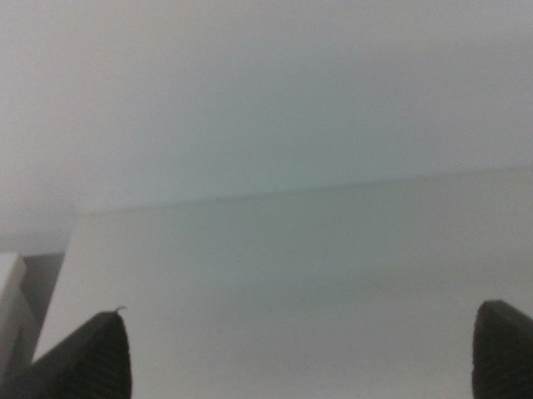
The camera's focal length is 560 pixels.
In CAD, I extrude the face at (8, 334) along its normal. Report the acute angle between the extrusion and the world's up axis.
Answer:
86°
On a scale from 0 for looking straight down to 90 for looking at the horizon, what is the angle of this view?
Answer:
54°
